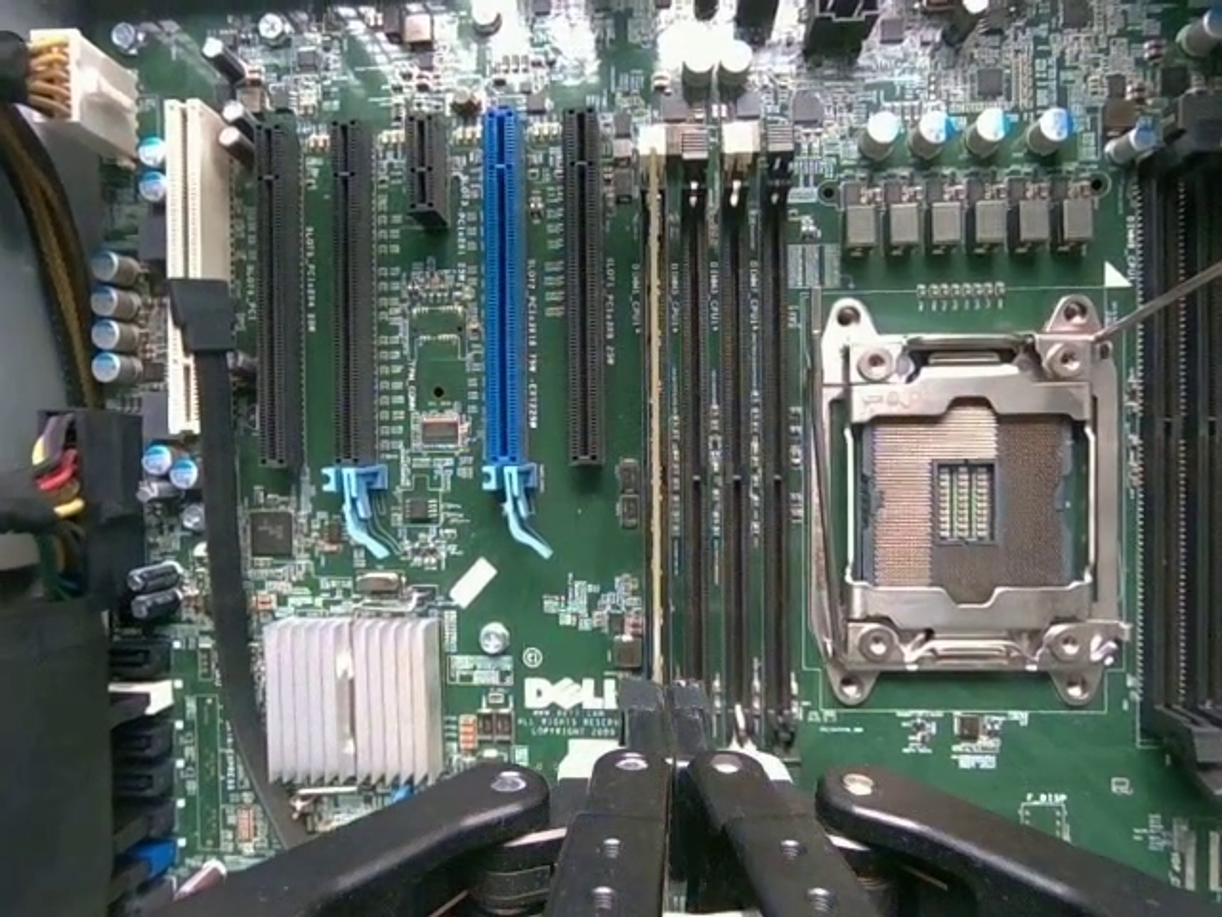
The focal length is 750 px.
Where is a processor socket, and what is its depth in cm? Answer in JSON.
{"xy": [965, 495], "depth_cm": 18.9}
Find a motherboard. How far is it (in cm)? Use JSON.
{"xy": [673, 354], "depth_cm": 19.5}
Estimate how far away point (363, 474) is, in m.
0.194
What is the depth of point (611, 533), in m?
0.198
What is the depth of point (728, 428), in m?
0.193
